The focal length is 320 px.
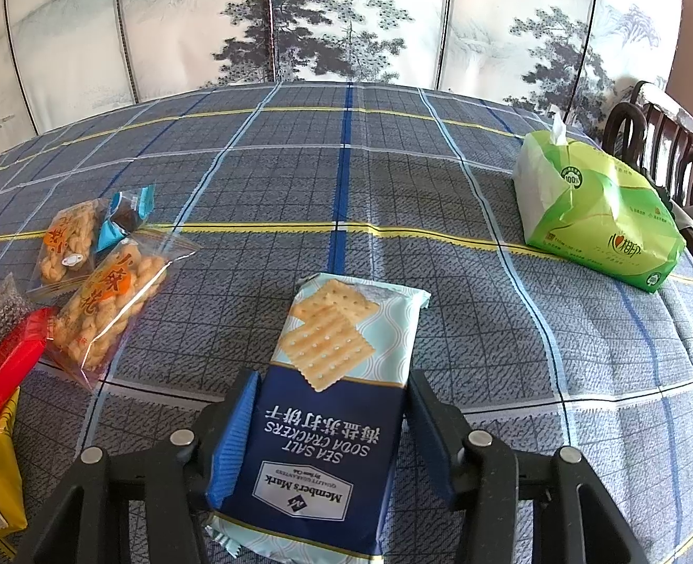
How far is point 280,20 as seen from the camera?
0.631m

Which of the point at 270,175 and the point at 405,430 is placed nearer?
the point at 405,430

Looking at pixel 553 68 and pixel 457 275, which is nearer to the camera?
pixel 457 275

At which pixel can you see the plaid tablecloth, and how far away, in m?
(389, 179), 0.224 m

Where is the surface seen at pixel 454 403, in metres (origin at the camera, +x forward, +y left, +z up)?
(0.117, -0.043, -0.048)

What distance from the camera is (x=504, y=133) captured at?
32.6cm

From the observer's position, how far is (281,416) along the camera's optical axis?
0.319 ft

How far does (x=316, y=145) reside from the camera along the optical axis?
0.258 meters

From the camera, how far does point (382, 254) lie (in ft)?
0.562

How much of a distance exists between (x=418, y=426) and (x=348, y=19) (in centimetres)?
93.5

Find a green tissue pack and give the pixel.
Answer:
(594, 210)

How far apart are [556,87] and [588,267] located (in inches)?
39.84

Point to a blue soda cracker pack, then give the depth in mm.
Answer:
(323,410), 99 mm

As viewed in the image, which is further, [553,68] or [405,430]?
[553,68]

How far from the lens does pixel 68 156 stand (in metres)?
0.279

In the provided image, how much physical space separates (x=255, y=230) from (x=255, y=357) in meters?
0.083

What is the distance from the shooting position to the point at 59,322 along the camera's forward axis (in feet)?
0.360

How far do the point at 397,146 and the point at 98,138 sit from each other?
1.270ft

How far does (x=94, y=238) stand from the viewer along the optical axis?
0.526ft

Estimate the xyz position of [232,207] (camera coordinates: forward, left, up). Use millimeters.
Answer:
(196, 73, 49)
